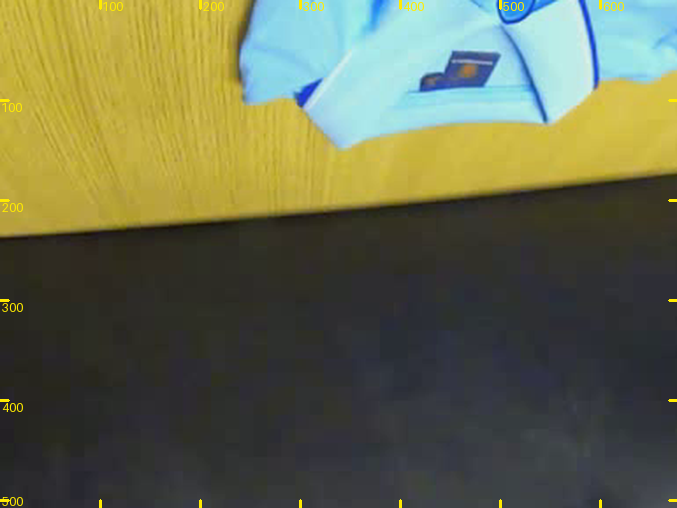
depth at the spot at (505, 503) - 14 inches
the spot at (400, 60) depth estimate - 10 inches
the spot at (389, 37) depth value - 10 inches
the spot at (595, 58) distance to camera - 11 inches
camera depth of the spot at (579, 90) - 11 inches
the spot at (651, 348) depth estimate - 15 inches
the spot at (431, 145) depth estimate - 15 inches
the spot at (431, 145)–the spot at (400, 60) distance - 5 inches
